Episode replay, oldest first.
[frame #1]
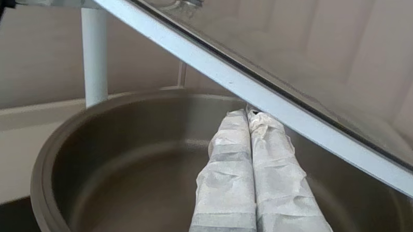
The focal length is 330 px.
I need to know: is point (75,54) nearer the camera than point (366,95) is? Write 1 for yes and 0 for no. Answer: 0
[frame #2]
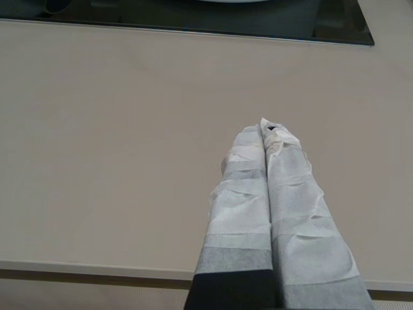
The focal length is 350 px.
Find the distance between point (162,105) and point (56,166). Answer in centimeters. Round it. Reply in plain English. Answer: Point (162,105) and point (56,166) are 10 cm apart.
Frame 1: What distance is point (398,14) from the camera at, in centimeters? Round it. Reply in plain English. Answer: The distance from the camera to point (398,14) is 38 cm.
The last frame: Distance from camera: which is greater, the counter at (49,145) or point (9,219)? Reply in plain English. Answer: From the camera's viewpoint, the farther of the counter at (49,145) and point (9,219) is the counter at (49,145).
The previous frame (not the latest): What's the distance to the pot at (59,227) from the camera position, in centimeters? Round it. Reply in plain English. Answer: The camera depth at the pot at (59,227) is 21 cm.
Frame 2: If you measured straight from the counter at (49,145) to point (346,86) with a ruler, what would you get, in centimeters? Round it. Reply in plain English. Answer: In the real scene, the counter at (49,145) and point (346,86) are separated by 28 cm, point to point.
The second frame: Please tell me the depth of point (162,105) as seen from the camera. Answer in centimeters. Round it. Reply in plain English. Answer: The camera sees point (162,105) at a depth of 32 cm.
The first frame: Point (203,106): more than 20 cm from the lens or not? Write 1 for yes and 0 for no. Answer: 1
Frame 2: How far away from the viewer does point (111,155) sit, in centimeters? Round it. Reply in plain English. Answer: Judging by eye, point (111,155) is 29 cm from the camera.
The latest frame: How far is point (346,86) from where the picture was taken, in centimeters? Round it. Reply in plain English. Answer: The distance between the camera and point (346,86) comes out to 34 cm.
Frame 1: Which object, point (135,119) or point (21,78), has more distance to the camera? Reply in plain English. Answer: As for point (135,119) and point (21,78), the farther away is point (21,78).
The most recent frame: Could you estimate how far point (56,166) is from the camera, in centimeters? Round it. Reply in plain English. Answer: Point (56,166) sits 29 cm from the camera.
